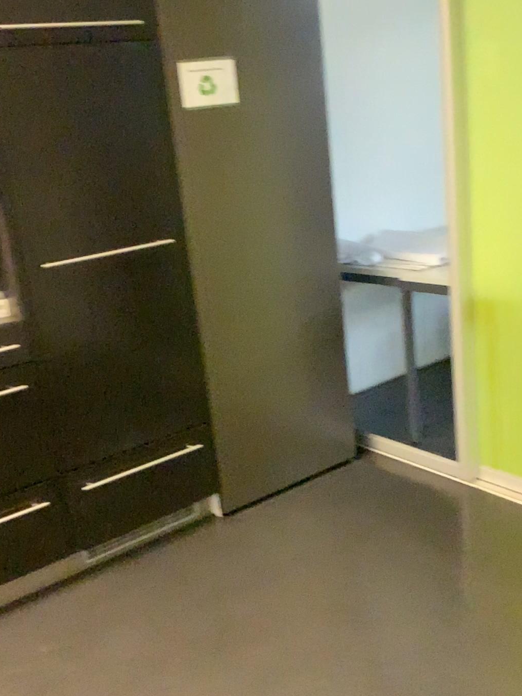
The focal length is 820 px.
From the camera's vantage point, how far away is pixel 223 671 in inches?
84.1

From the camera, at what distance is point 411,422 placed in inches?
145

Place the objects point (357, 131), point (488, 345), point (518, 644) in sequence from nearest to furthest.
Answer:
1. point (518, 644)
2. point (488, 345)
3. point (357, 131)

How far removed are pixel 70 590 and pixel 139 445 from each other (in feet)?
1.67

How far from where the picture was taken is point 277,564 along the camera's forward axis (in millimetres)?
2638

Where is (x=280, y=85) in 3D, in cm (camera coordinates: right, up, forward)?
(7, 93, 289)

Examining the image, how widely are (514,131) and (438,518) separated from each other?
1.30 m

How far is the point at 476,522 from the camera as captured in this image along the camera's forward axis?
2.76 metres

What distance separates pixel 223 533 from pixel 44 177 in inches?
53.3

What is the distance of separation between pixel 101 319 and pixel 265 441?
86cm

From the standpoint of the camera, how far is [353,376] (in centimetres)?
410

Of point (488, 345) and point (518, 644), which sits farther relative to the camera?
point (488, 345)

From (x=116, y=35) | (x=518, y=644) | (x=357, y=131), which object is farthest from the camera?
(x=357, y=131)

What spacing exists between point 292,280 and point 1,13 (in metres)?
1.35

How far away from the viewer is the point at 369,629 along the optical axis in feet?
7.40

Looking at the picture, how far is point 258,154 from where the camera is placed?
9.38 ft

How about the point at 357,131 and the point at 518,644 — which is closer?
the point at 518,644

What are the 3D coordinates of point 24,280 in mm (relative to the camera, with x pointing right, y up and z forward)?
(-703, 200, 2404)

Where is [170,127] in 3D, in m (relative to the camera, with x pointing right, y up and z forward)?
(-0.29, 0.71, 2.61)

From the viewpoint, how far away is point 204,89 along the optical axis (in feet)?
8.77

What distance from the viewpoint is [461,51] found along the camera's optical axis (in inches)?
103

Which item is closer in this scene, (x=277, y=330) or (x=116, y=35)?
(x=116, y=35)

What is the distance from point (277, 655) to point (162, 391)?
0.97m
